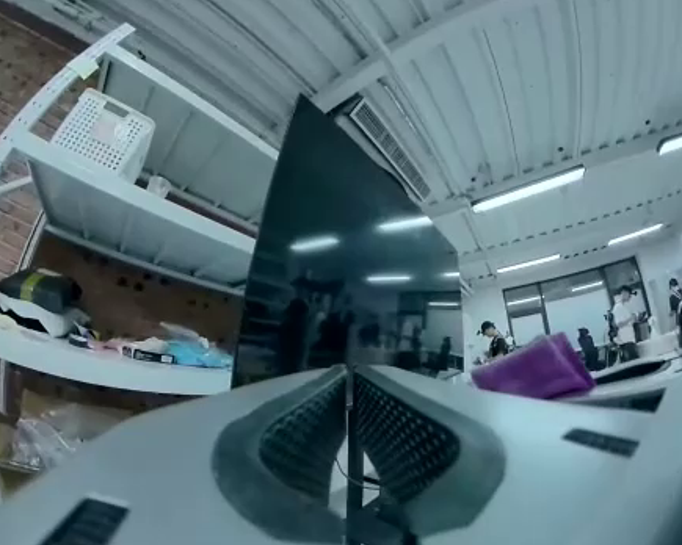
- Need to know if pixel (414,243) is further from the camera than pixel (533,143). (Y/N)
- N
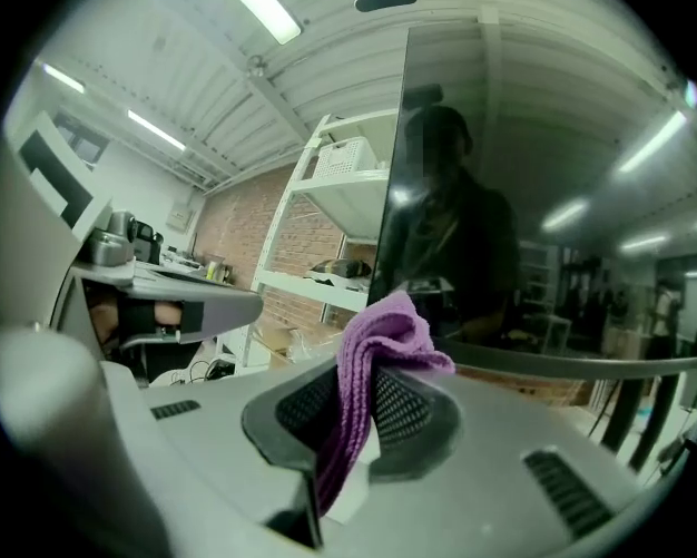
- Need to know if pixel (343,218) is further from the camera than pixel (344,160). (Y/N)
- Y
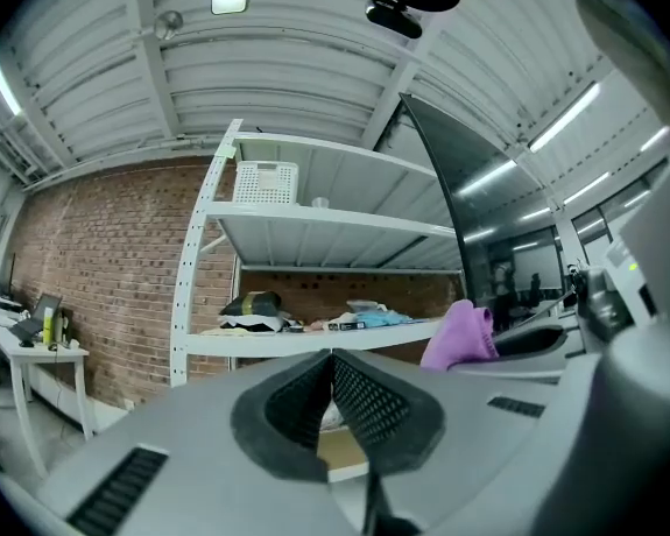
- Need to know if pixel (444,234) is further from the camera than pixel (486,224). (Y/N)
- Y
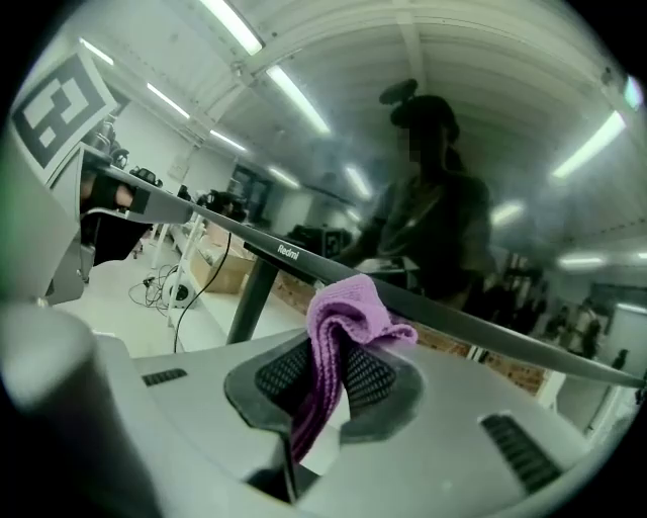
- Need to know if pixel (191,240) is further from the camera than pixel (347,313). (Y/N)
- Y
